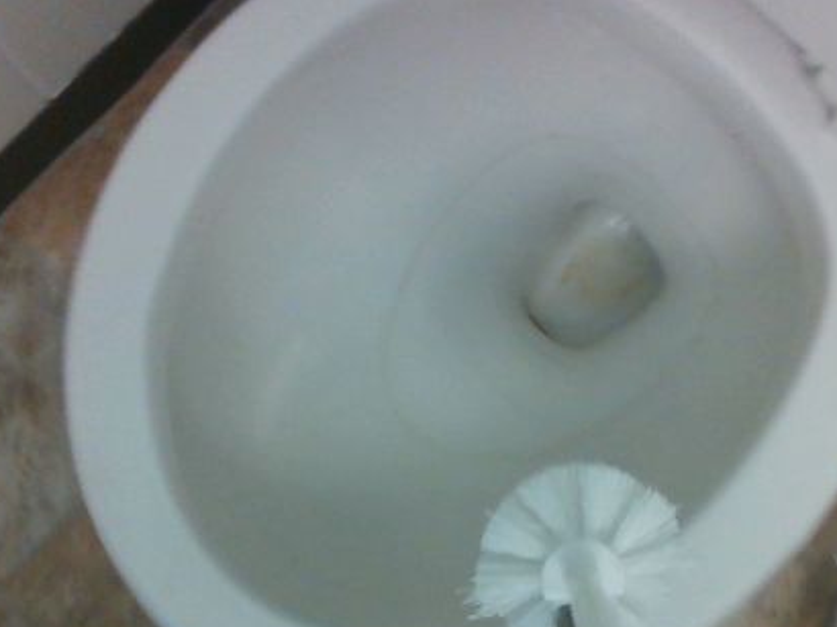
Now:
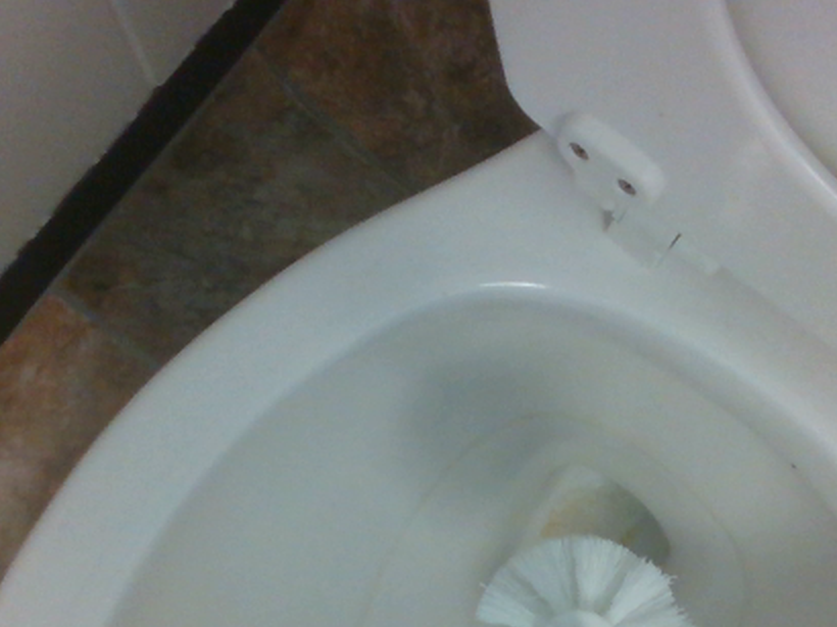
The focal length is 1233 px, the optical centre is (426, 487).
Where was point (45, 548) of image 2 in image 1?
[178, 109]
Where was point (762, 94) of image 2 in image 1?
out of view
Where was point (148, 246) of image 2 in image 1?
hidden
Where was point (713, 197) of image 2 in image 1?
out of view
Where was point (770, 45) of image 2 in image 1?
out of view
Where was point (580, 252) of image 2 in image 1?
out of view
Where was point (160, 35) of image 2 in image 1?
out of view
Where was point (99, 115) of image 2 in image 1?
out of view
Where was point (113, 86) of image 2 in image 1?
out of view
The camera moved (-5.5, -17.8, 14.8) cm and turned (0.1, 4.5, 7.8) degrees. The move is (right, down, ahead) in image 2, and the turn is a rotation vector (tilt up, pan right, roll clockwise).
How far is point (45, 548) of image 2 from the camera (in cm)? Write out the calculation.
In image 1: (178, 109)
Lens distortion: small
With the camera's turn undone = (178, 109) rotated by (-0.1, -4.5, -7.8) degrees = (26, 148)
Parallax in y = 148 - 548 = -400 px
Pixels from centre = 148 - 487 = -339 px
Depth = (focal length * move down - pixels from centre * move ahead) / parallax = (1233 * (-17.8) - (-339) * 14.8) / (-400) = (-21947.4 - (-5017.2)) / (-400) = -16930.2 / (-400) = 42.3 cm
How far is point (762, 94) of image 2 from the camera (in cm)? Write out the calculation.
In image 1: out of view, so can't triangulate
Depth: about 32.6 cm
